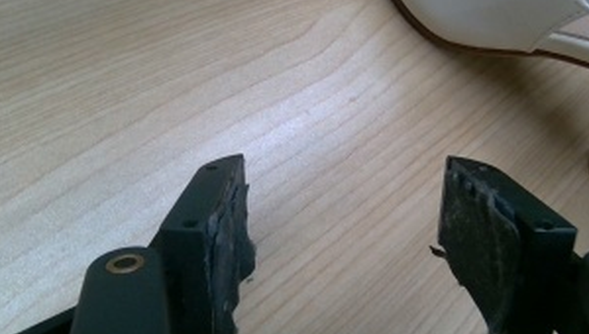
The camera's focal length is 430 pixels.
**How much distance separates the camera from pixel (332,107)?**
about 6.2 in

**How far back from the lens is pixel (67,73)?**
about 5.3 in

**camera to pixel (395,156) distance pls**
about 6.2 in

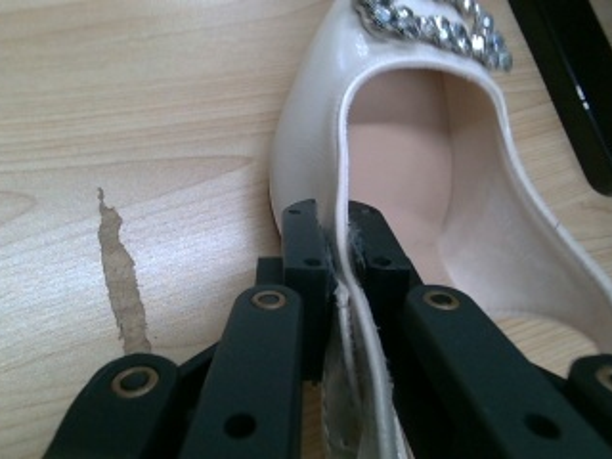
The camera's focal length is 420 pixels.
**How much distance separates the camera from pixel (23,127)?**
about 5.1 in

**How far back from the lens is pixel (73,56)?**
about 5.5 in

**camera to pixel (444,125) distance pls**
about 6.5 in

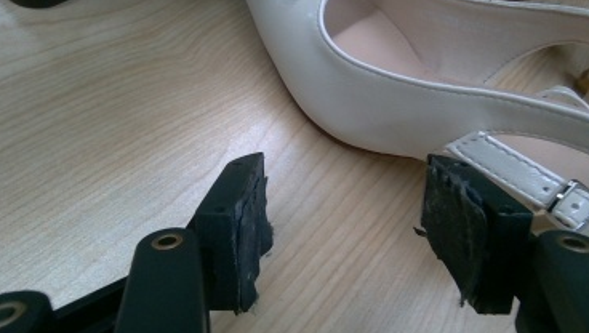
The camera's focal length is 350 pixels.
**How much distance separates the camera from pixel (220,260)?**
about 2.9 in

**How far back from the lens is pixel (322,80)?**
about 5.5 in

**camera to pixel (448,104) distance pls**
about 4.3 in

